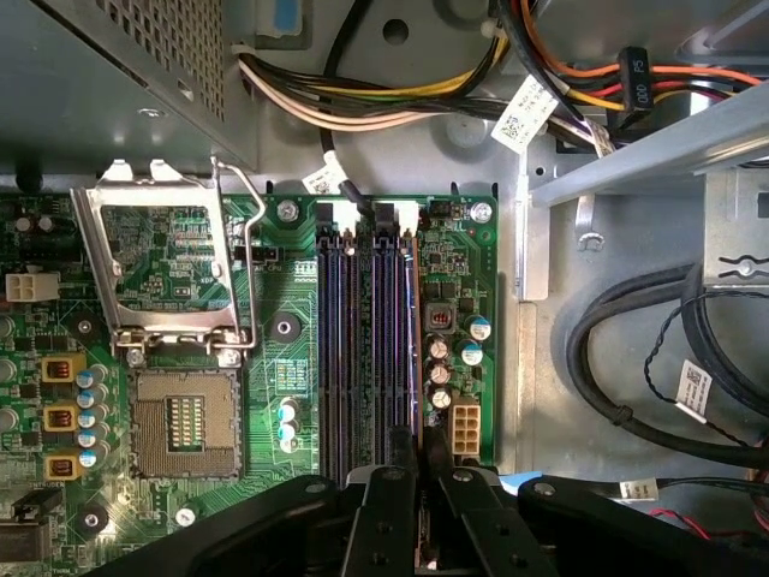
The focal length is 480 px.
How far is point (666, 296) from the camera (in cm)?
18.0
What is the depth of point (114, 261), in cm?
16.2
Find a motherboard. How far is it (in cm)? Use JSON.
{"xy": [290, 398], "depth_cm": 18.0}
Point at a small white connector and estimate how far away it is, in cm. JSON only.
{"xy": [465, 423], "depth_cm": 17.2}
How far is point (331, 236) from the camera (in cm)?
16.2
